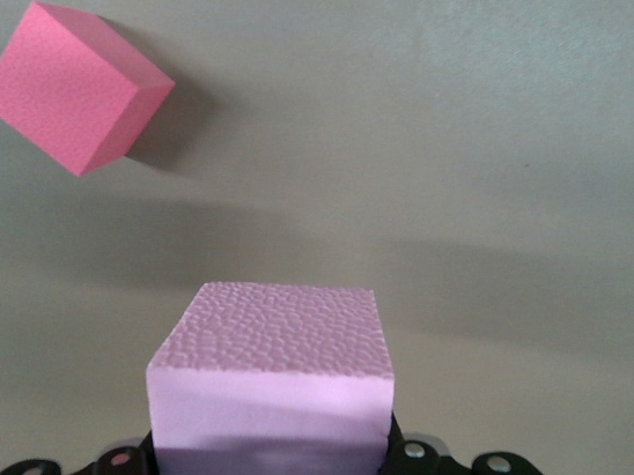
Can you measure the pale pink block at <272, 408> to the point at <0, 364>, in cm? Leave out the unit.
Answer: 34.8
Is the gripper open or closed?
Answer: Open, around a block
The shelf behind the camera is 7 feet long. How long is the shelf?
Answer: 7 feet
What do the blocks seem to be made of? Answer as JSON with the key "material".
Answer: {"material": "foam"}
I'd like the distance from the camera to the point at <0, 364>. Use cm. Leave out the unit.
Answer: 34.9
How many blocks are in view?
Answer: There are two blocks.
